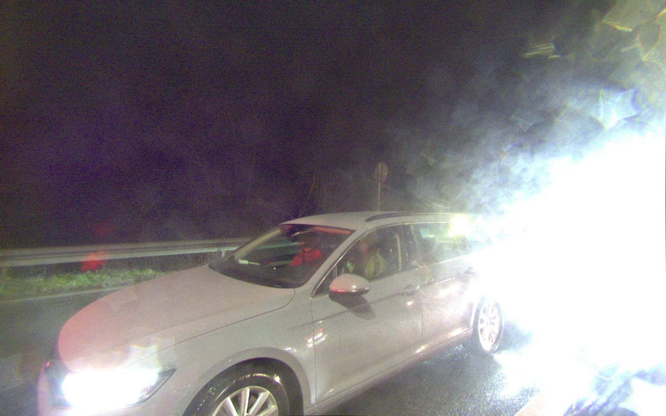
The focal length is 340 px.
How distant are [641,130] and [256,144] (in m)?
67.7

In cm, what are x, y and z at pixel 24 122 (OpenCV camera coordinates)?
(-1968, -509, 2226)

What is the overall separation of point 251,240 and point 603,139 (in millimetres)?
42296

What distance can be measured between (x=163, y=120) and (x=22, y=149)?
480 inches

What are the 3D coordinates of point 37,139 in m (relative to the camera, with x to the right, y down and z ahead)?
(-17.38, -3.72, 20.56)

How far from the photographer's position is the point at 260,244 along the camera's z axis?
355 cm

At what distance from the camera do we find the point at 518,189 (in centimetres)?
2960

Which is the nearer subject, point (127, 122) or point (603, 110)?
point (127, 122)

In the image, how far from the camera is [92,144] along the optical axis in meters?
13.2

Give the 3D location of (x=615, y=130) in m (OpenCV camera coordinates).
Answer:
(28.70, -7.08, 34.42)

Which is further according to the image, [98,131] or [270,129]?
[270,129]

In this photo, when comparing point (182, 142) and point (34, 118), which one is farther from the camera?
point (34, 118)

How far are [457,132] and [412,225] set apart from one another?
77.4 feet

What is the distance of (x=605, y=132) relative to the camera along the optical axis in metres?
34.9

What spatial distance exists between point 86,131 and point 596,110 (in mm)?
51337

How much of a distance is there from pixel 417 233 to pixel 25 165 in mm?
25246

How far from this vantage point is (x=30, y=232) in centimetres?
2396

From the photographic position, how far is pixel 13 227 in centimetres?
1987

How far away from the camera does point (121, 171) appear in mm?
12778

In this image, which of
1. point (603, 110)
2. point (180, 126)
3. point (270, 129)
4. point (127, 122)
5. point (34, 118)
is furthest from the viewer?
point (603, 110)

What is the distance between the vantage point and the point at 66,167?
71.9 meters

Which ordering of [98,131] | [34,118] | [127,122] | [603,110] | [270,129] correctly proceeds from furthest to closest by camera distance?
[603,110] > [34,118] > [270,129] > [127,122] > [98,131]

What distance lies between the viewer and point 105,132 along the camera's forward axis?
44.6 ft
